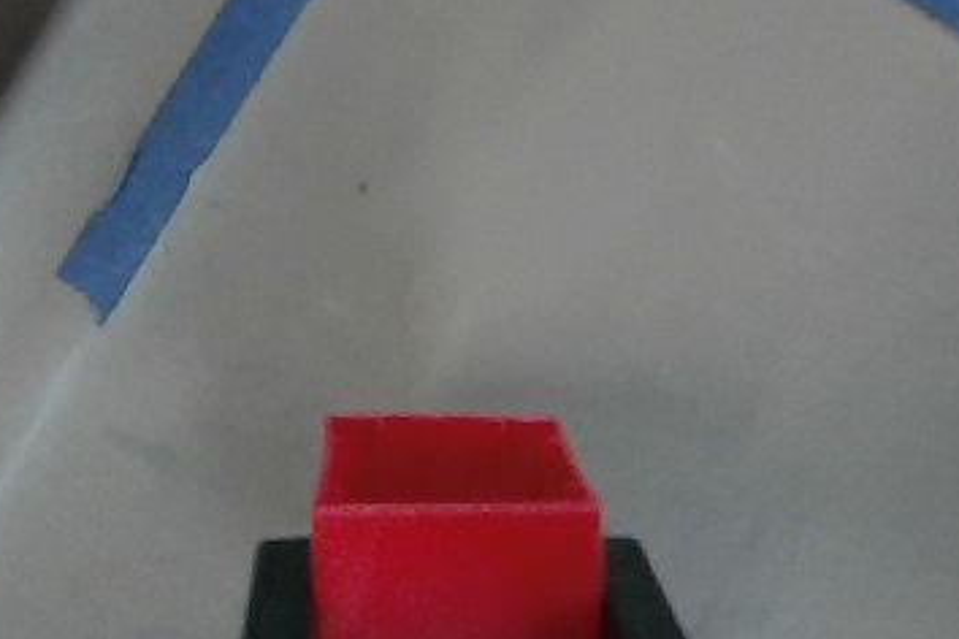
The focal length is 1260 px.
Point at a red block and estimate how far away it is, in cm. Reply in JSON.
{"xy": [453, 523], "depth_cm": 13.4}
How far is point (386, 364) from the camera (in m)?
0.190
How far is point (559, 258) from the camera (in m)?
0.189
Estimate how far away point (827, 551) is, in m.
0.194
